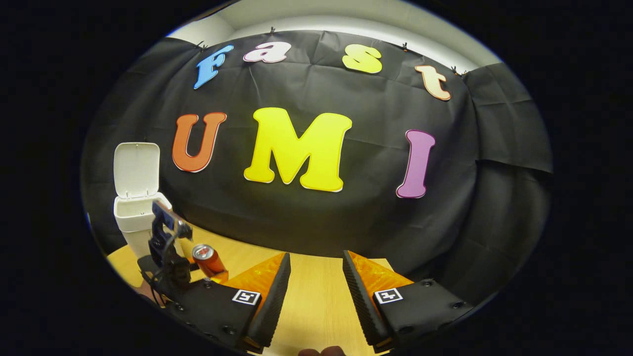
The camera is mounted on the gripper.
range to the point at [342, 171]	22 inches.
depth at the point at [438, 142]	21 inches.
the point at [402, 205] distance from viewpoint	23 inches.
estimated depth of the point at [303, 96]	21 inches.
